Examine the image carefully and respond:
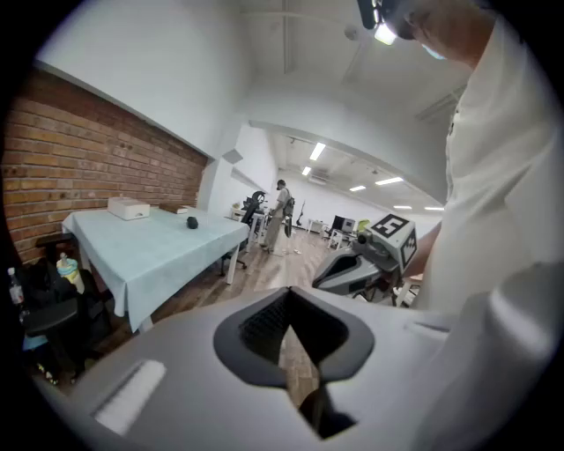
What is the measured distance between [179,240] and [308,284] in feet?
6.078

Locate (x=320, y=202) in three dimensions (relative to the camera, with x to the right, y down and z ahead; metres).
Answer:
(1.546, -0.981, 5.624)

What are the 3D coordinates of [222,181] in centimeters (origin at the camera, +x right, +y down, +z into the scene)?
(-94.6, -65.2, 186.3)

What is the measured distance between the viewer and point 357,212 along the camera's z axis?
552.5 centimetres

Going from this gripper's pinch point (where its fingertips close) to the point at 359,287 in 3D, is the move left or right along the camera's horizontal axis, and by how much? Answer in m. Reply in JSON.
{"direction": "right", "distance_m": 0.108}

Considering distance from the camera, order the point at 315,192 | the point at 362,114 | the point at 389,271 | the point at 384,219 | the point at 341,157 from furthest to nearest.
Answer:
1. the point at 315,192
2. the point at 341,157
3. the point at 362,114
4. the point at 384,219
5. the point at 389,271

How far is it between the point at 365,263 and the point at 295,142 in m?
4.539

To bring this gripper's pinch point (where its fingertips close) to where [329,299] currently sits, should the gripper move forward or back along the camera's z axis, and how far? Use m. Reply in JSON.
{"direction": "back", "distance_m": 0.028}

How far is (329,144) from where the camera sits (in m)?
1.808

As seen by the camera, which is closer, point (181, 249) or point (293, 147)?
point (181, 249)

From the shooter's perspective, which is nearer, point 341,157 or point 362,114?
point 362,114

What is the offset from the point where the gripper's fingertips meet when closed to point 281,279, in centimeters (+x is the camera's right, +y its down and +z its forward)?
(-5.6, 77.4, 179.6)

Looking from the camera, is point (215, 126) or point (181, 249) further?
point (215, 126)

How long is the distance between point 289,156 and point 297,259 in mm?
4148

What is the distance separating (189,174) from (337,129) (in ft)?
6.951

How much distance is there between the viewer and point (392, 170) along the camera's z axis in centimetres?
182.8

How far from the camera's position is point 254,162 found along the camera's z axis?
3.164 metres

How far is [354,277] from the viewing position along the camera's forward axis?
0.177 m

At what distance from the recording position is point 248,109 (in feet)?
5.215

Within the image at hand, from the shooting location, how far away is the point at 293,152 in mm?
4679

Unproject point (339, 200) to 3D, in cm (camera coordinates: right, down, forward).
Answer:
(241.4, -106.9, 554.8)

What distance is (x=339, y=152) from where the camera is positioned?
372.5 centimetres

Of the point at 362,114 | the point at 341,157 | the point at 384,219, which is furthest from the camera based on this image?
the point at 341,157

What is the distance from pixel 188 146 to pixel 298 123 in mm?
1467

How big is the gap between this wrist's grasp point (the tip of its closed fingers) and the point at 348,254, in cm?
16.5

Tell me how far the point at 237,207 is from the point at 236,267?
50.75 inches

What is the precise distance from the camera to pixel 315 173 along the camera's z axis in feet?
17.809
